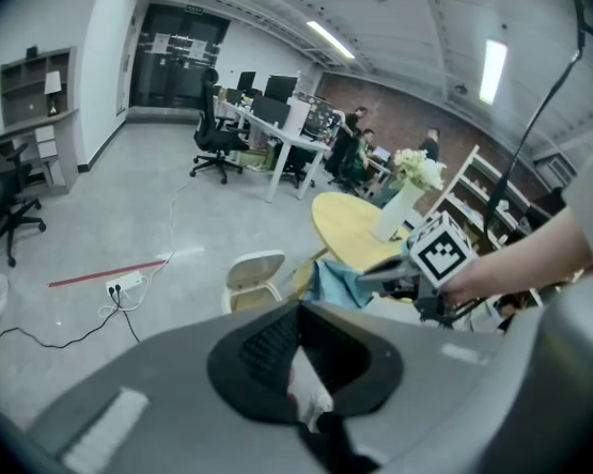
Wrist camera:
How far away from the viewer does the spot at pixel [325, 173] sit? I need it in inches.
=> approx. 132.5 inches
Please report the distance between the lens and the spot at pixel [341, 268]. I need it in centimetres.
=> approx. 32.5 centimetres
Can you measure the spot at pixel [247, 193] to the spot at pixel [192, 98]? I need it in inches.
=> approx. 136.4 inches
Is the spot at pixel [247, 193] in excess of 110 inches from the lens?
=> no
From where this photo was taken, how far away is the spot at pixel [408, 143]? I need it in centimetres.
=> approx. 270.8 centimetres
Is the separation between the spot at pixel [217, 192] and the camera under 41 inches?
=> no
